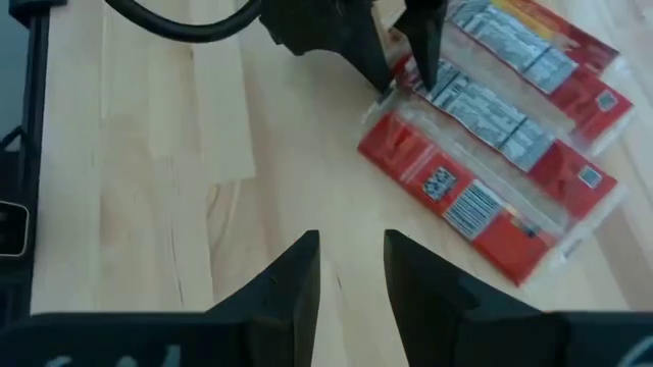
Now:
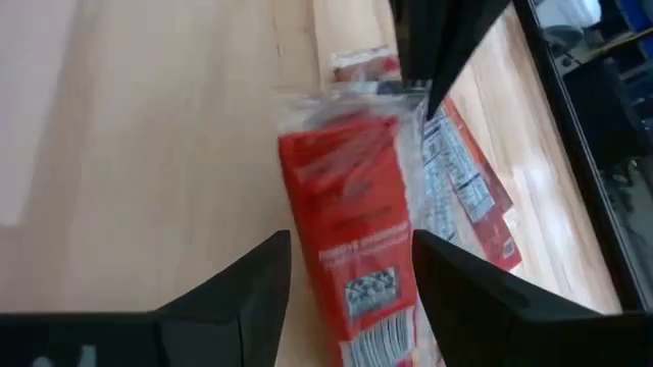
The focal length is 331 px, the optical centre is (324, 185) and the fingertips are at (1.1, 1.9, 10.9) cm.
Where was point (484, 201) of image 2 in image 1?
[560, 70]
